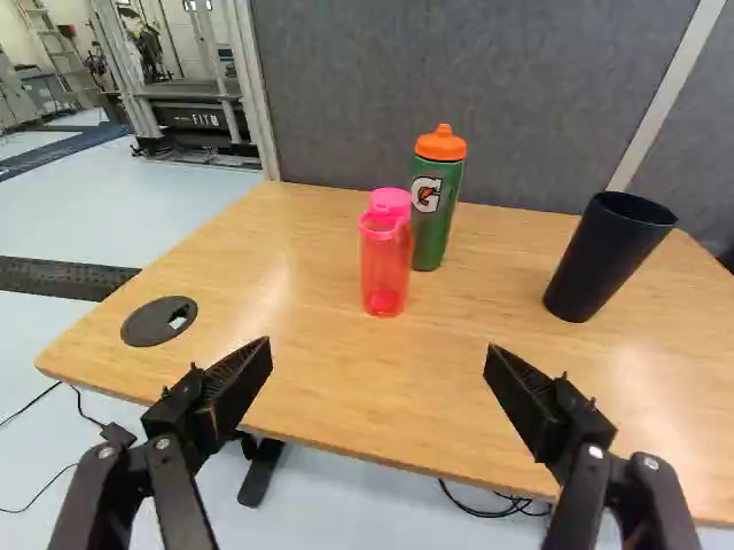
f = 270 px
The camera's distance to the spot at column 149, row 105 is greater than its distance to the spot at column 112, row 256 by 0.79 meters.
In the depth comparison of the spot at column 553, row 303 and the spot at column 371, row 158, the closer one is the spot at column 553, row 303.
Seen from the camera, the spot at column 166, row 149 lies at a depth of 2.91 meters.
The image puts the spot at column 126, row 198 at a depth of 2.18 meters.
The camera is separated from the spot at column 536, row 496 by 0.25 meters.
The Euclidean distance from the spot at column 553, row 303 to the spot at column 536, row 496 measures 0.26 meters.
